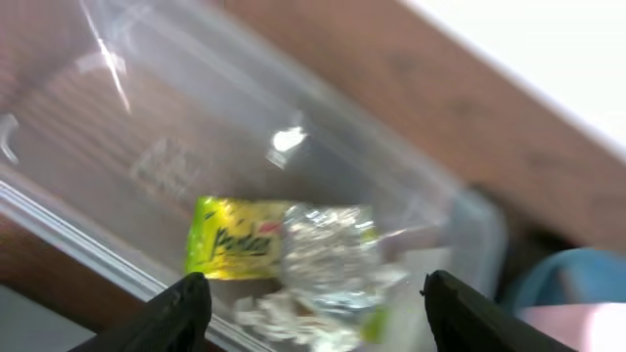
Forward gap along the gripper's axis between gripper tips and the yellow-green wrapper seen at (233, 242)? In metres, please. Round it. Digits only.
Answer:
0.08
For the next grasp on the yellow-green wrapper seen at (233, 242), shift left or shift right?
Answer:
left
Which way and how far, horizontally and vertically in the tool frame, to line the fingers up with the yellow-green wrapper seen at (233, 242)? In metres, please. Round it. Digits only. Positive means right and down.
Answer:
-0.05, 0.05
